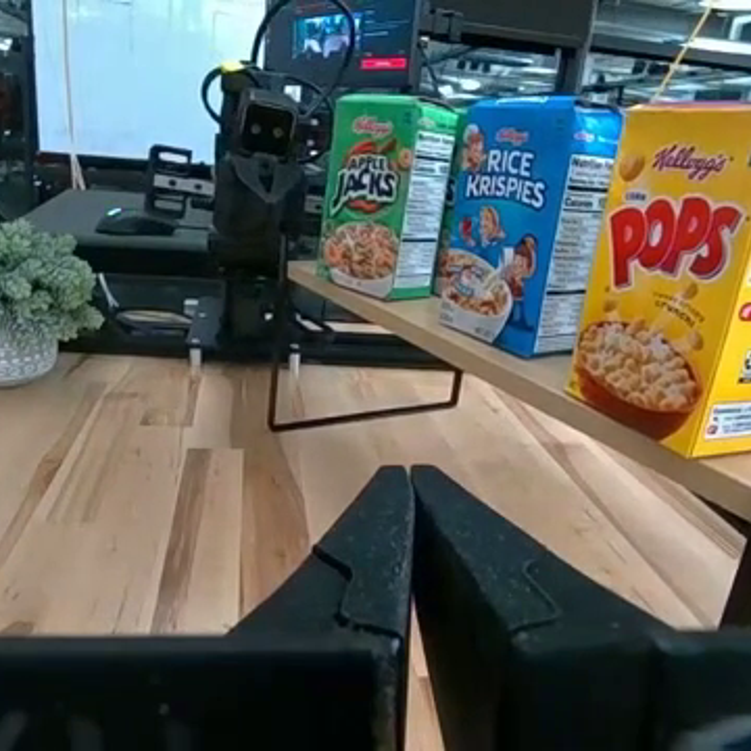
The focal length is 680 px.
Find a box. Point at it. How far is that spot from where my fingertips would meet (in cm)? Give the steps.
Where the fingertips would meet: pixel (416, 493), depth ≈ 10.9 cm
Box: pixel (539, 138), depth ≈ 32.1 cm
Forward = object depth − fingertip depth = 32.1 − 10.9 = 21.2 cm
Right of the fingertips ≈ 7.9 cm
Down from the fingertips ≈ -13.2 cm
Total distance = √(forward² + right² + down²) = √(21.2² + 7.9² + (-13.2)²) = 26.2 cm
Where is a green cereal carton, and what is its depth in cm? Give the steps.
Pixel: (391, 153)
Edge pixels: (371, 292), (399, 96)
Apparent span = √((399 − 371)² + (292 − 96)²) = 198 px
Actual span ≈ 11.9 cm
Depth = focal length × actual span / apparent span = 680 × 11.9 / 198 = 40.9 cm
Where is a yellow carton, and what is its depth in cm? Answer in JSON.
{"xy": [735, 180], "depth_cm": 22.0}
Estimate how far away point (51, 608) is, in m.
0.352
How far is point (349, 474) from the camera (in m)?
0.525
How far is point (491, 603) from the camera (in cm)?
6.3
